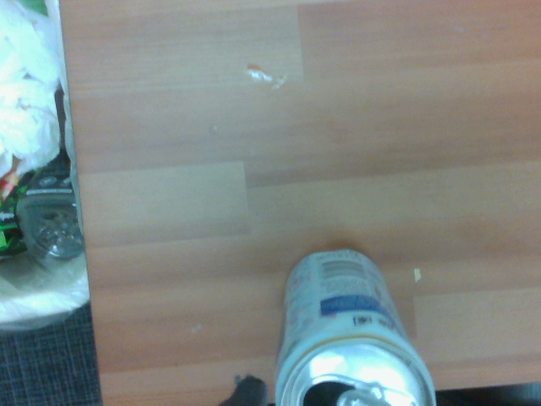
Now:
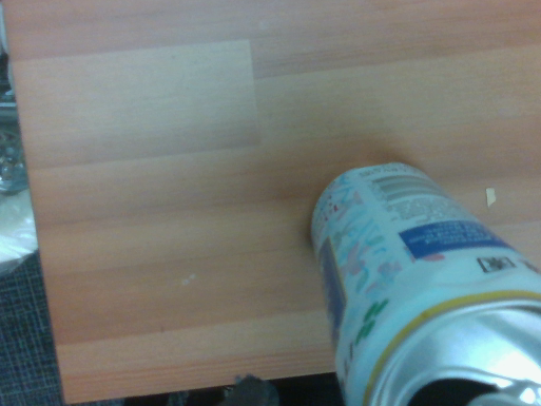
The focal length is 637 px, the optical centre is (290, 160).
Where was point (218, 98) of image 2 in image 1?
[221, 201]
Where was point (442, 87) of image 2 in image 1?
[380, 196]
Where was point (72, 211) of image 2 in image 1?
[116, 278]
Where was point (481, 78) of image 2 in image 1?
[408, 190]
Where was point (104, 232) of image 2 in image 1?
[138, 294]
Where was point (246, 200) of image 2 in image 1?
[238, 273]
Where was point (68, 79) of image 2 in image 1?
[117, 186]
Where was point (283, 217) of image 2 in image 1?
[265, 286]
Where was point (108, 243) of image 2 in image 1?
[140, 301]
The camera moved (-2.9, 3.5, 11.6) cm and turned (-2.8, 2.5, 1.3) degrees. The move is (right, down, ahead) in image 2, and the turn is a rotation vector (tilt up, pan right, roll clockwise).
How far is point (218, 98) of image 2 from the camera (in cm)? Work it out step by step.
In image 1: (221, 201)
Lens distortion: small
With the camera's turn undone = (221, 201) rotated by (2.8, -2.5, -1.3) degrees = (193, 172)
Shift in y = 172 − 98 = 74 px
Pixels from centre = 172 − 160 = 12 px
Depth = (focal length × move down − pixels from centre × move ahead) / shift = (637 × 3.5 − 12 × 11.6) / 74 = (2229.5 − 139.2) / 74 = 2090.3 / 74 = 28.2 cm
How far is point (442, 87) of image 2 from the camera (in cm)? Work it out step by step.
In image 1: (380, 196)
Lens distortion: small
With the camera's turn undone = (380, 196) rotated by (2.8, -2.5, -1.3) degrees = (352, 163)
Shift in x = 352 − 442 = -90 px
Pixels from centre = 352 − 290 = 62 px
Depth = (focal length × move right − pixels from centre × move ahead) / shift = (637 × (-2.9) − 62 × 11.6) / (-90) = (-1847.3 − 719.2) / (-90) = -2566.5 / (-90) = 28.5 cm
